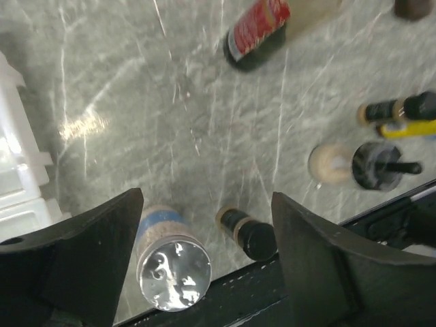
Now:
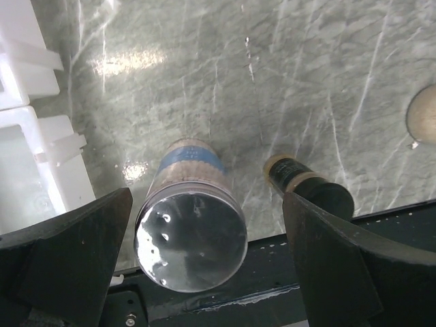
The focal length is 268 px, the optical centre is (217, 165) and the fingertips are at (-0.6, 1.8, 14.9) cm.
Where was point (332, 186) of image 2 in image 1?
[262, 225]
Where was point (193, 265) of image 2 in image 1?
[179, 290]
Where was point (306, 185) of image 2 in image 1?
[246, 227]
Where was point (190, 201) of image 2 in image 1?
[172, 246]
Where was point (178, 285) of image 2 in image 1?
[170, 306]
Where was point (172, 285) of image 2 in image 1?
[166, 307]
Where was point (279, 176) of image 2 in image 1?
[228, 223]
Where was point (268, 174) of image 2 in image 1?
[220, 223]
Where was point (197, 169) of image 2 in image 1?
[171, 226]
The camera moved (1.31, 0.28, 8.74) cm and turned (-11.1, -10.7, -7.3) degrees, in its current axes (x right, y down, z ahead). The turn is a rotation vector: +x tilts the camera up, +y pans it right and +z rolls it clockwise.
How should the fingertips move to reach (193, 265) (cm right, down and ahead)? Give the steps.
Match in image 1: (179, 290)
Lens distortion: small
With the camera's turn undone = (179, 290) rotated by (11.1, 10.7, 7.3) degrees = (219, 228)
Shift in y = 228 - 265 = -37 px
Pixels from centre = 228 - 165 = 63 px
Depth = (focal length * move down - pixels from centre * move ahead) / shift = (268 * 0.28 - 63 * 8.74) / (-37) = (75.04 - 550.62) / (-37) = -475.58 / (-37) = 12.9 cm
Right of the camera = (x - centre x) * depth / focal length = (193 - 217) * 12.9 / 268 = -1.2 cm
Down from the camera = (y - centre y) * depth / focal length = (265 - 165) * 12.9 / 268 = 4.8 cm
From the fingertips = (right, down, depth) - fingertips = (-1.2, 4.8, 12.9) - (-0.6, 1.8, 14.9) = (-0.6, 3.0, -2.0) cm
Between the fingers? maybe
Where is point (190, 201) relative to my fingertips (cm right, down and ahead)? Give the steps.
Match in image 1: (172, 246)
Lens distortion: small
With the camera's turn undone = (172, 246) rotated by (11.1, 10.7, 7.3) degrees = (217, 188)
Shift in x = 217 - 190 = 27 px
Pixels from centre = 217 - 217 = 0 px
Depth = (focal length * move right - pixels from centre * move ahead) / shift = (268 * 1.31 - 0 * 8.74) / 27 = (351.08 - 0) / 27 = 351.08 / 27 = 13.0 cm
Right of the camera = (x - centre x) * depth / focal length = (190 - 217) * 13.0 / 268 = -1.3 cm
Down from the camera = (y - centre y) * depth / focal length = (201 - 165) * 13.0 / 268 = 1.7 cm
From the fingertips = (right, down, depth) - fingertips = (-1.3, 1.7, 13.0) - (-0.6, 1.8, 14.9) = (-0.7, -0.1, -1.9) cm
Between the fingers? maybe
